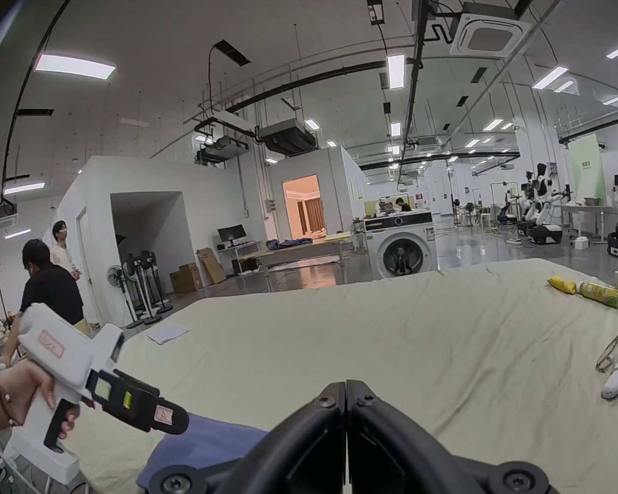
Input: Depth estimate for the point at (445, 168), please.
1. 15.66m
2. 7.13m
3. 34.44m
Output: 2
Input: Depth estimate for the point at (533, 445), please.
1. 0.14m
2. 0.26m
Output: 1
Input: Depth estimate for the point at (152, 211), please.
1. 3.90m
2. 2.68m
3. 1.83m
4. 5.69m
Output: 4
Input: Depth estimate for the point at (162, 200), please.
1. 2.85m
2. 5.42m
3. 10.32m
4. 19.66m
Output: 2
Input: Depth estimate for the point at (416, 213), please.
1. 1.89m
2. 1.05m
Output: 1
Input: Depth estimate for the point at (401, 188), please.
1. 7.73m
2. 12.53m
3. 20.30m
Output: 1
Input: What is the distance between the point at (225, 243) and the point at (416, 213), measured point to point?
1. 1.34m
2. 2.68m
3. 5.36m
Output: 3
